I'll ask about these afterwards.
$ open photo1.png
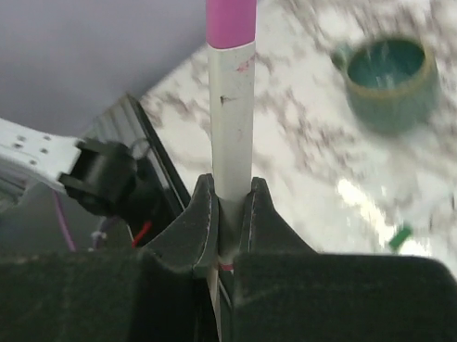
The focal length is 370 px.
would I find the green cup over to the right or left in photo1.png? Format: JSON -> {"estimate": "right"}
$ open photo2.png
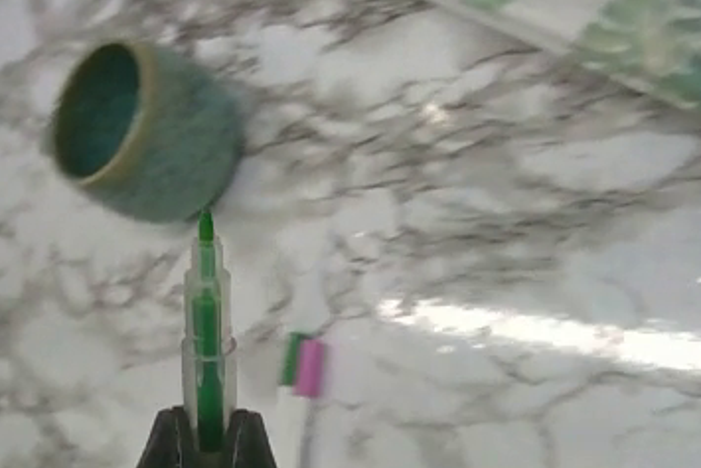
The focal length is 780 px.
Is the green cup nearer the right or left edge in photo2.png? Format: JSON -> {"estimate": "left"}
